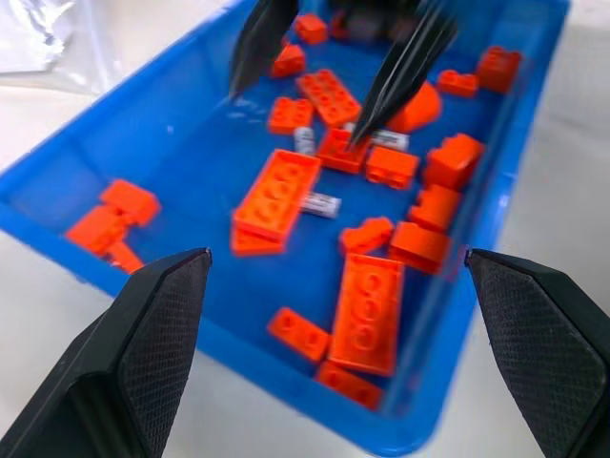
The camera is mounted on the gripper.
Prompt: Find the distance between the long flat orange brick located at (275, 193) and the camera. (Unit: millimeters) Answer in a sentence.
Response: The long flat orange brick located at (275, 193) appears at a camera distance of 228 mm.

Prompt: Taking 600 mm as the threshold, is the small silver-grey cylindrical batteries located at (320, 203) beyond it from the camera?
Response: No.

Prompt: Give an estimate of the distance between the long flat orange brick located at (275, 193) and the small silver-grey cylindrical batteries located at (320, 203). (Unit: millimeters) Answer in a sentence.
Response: The real-world distance between the long flat orange brick located at (275, 193) and the small silver-grey cylindrical batteries located at (320, 203) is approximately 29 mm.

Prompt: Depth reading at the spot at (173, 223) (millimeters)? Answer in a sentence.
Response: The distance between the lens and the spot at (173, 223) is 241 mm.

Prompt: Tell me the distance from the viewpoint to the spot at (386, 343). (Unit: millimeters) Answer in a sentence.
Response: The distance between the lens and the spot at (386, 343) is 180 mm.

